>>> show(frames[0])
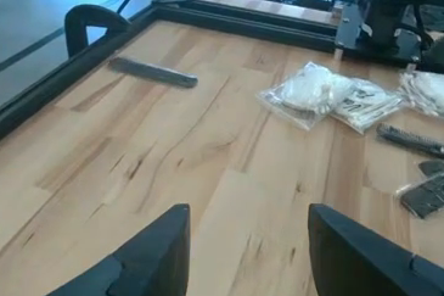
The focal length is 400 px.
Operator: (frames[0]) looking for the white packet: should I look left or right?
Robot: right
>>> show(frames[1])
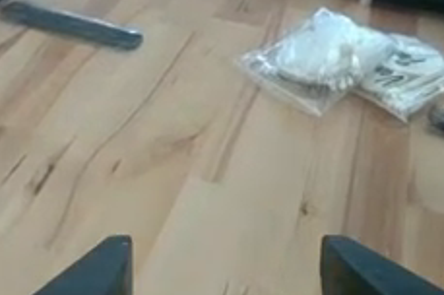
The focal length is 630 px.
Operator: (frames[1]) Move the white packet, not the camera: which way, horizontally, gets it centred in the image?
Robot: left
